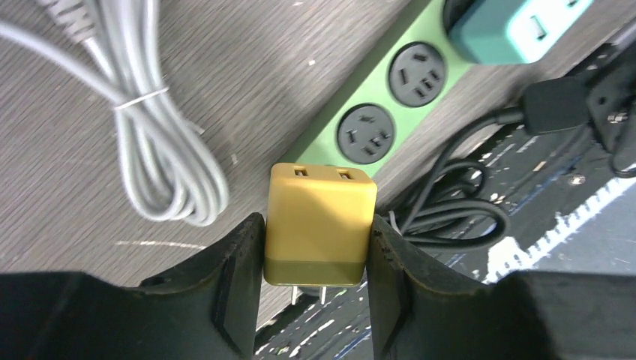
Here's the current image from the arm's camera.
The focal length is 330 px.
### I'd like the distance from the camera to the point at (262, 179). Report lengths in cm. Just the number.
22.0

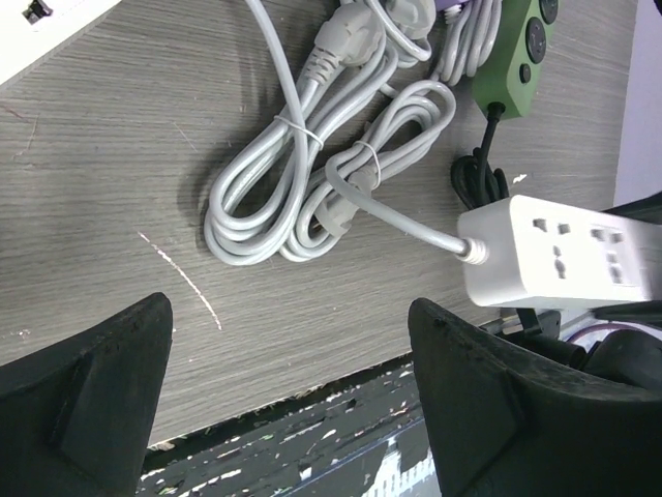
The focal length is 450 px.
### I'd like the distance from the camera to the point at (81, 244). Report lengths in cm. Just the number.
21.3

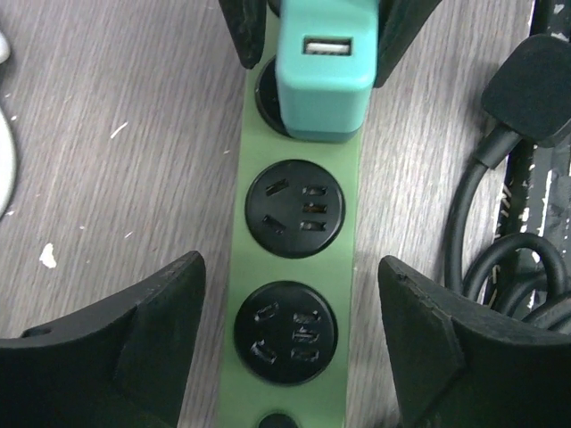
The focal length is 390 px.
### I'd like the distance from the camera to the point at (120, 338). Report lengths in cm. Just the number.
8.0

